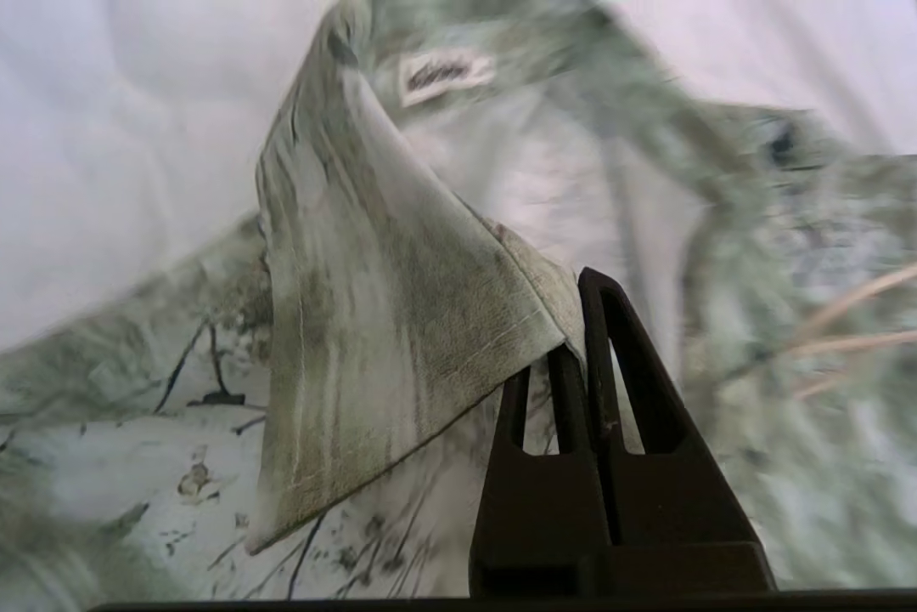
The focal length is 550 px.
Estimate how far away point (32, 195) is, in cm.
20.2
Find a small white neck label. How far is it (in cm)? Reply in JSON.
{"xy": [440, 70], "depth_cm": 24.1}
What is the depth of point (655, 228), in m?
0.29
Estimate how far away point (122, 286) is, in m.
0.20
